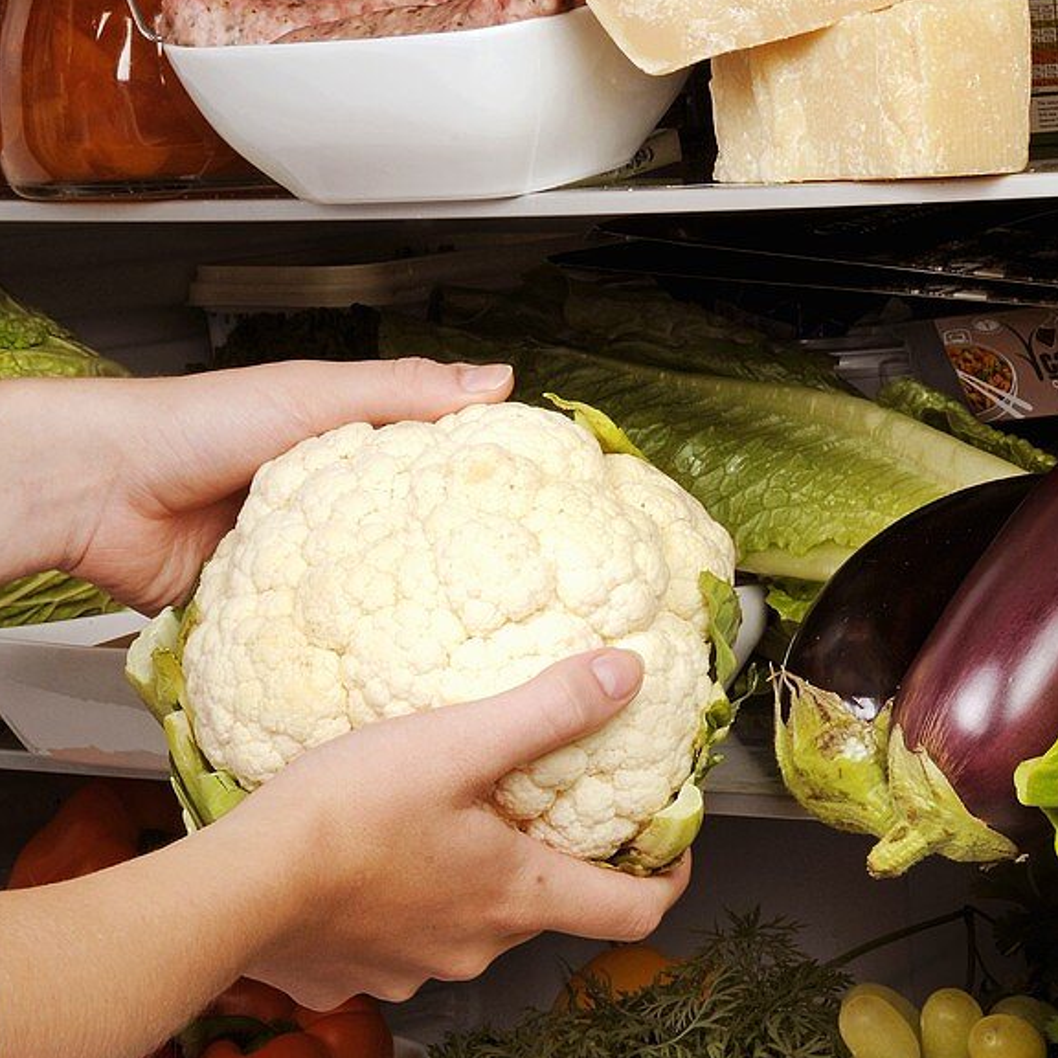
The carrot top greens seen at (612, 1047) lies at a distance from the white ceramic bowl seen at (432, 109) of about 34.7 cm.
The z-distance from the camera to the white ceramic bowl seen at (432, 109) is 107.4 cm.
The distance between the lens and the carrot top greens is 120.9 cm.
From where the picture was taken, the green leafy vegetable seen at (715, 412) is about 120.7 cm away.
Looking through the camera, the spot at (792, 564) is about 115.1 cm away.
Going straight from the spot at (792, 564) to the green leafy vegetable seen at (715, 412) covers 8.3 cm.
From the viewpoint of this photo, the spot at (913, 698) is 102.6 cm away.
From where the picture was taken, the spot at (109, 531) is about 112.8 cm away.
